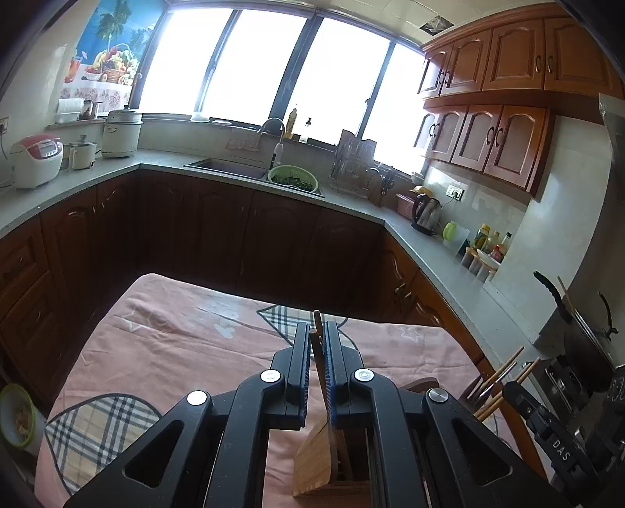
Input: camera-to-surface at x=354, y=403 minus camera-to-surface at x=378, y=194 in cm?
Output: Something like -154.3 centimetres.
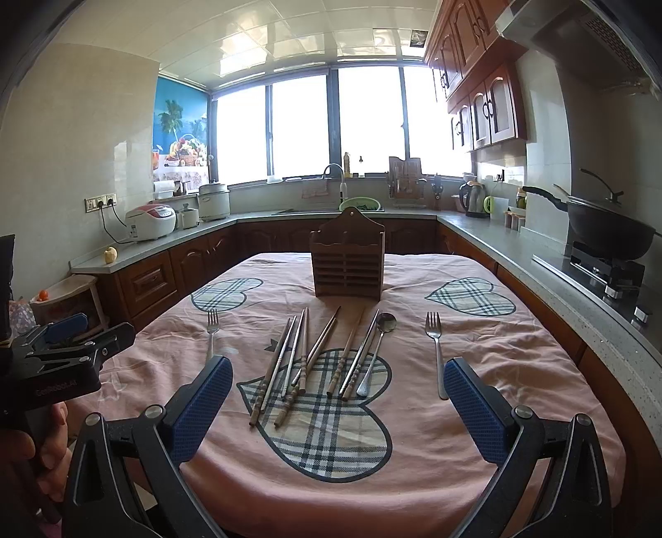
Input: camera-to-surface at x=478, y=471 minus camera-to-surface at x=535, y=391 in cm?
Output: Something like -7.2 centimetres.
